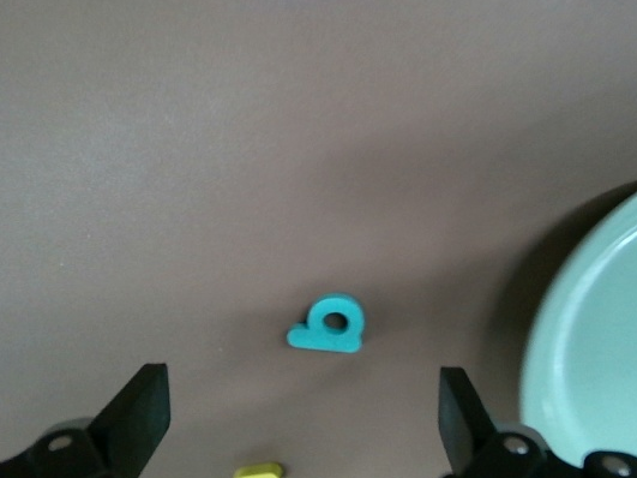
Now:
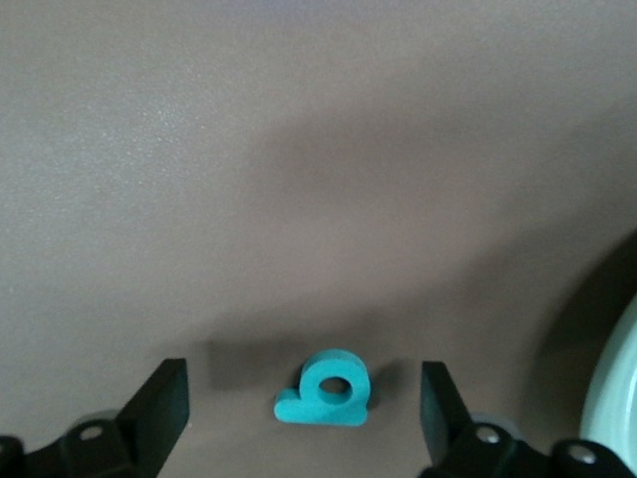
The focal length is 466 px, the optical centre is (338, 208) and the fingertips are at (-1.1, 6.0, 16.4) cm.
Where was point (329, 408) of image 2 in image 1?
[330, 338]
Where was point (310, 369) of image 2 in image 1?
[316, 306]
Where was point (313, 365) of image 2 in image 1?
[319, 303]
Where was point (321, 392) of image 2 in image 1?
[325, 324]
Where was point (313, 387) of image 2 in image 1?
[318, 320]
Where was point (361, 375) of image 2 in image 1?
[357, 312]
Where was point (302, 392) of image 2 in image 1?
[310, 323]
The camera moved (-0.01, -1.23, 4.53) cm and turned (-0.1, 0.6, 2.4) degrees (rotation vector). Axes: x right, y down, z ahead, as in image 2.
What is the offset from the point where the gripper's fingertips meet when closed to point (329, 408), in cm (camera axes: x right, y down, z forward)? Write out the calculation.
Match in image 1: (330, 338)
Lens distortion: small
With the camera's turn undone = (330, 338) rotated by (0.1, -0.6, -2.4) degrees = (331, 337)
Parallax in y = 337 - 408 = -71 px
Pixels from centre = 337 - 208 = 129 px
Depth = (focal length × move down - pixels from centre × move ahead) / parallax = (466 × (-1.23) - 129 × 4.53) / (-71) = (-573.18 - 584.37) / (-71) = -1157.55 / (-71) = 16.3 cm
Right of the camera = (x - centre x) × depth / focal length = (329 - 338) × 16.3 / 466 = -0.3 cm
Down from the camera = (y - centre y) × depth / focal length = (408 - 208) × 16.3 / 466 = 7.0 cm
Offset = (right, down, depth) - fingertips = (-0.3, 7.0, 16.3) - (-1.1, 6.0, 16.4) = (0.8, 1.0, -0.1) cm
Is that point where the fingertips would close? maybe
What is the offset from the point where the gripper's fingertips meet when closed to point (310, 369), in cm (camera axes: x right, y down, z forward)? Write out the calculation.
Match in image 1: (316, 306)
Lens distortion: small
With the camera's turn undone = (316, 306) rotated by (0.1, -0.6, -2.4) degrees = (315, 306)
Parallax in y = 306 - 369 = -63 px
Pixels from centre = 306 - 208 = 98 px
Depth = (focal length × move down - pixels from centre × move ahead) / parallax = (466 × (-1.23) - 98 × 4.53) / (-63) = (-573.18 - 443.94) / (-63) = -1017.12 / (-63) = 16.1 cm
Right of the camera = (x - centre x) × depth / focal length = (310 - 338) × 16.1 / 466 = -1.0 cm
Down from the camera = (y - centre y) × depth / focal length = (369 - 208) × 16.1 / 466 = 5.6 cm
Offset = (right, down, depth) - fingertips = (-1.0, 5.6, 16.1) - (-1.1, 6.0, 16.4) = (0.1, -0.4, -0.3) cm
Is that point where the fingertips would close? yes
